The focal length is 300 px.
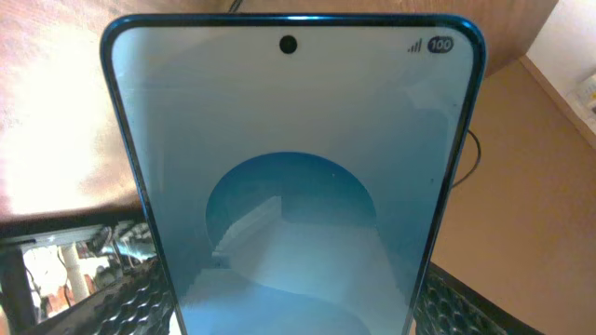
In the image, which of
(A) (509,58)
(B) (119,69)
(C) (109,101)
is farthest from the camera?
(A) (509,58)

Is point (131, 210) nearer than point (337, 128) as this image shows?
No

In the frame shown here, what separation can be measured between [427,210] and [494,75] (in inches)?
36.38

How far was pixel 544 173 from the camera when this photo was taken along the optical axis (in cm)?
74.2

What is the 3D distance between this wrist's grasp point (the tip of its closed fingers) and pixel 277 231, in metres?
0.02

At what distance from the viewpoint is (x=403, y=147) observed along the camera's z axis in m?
0.07

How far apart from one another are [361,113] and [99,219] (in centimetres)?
50.0

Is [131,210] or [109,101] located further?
[131,210]

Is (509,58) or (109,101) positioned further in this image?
(509,58)

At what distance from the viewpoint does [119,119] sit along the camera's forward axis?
6.7 cm

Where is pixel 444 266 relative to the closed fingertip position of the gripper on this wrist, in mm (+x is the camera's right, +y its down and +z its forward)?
(402, 237, 730)

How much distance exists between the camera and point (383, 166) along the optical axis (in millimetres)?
71

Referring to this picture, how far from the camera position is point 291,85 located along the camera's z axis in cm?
6.3

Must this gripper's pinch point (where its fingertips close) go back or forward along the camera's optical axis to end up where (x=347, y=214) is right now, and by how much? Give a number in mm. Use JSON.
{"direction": "back", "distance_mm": 18}

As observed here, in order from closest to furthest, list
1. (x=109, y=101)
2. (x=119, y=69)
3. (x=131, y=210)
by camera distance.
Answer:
(x=119, y=69)
(x=109, y=101)
(x=131, y=210)

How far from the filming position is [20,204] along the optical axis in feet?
1.10

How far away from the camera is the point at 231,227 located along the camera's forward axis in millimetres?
80

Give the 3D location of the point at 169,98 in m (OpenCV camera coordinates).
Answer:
(-0.027, -0.015, 0.064)

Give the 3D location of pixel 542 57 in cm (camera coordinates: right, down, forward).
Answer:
(58.2, -26.5, 71.4)

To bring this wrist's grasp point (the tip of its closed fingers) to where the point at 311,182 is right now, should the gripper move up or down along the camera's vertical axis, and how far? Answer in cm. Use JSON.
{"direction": "up", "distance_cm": 3.0}

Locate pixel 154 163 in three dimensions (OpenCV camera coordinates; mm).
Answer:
(-34, -1, 71)

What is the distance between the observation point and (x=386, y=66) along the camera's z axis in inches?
2.38

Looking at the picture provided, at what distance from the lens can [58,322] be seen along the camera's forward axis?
61mm

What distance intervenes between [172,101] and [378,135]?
4.5cm

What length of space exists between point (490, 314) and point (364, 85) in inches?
2.17

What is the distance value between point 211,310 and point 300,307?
2.7cm
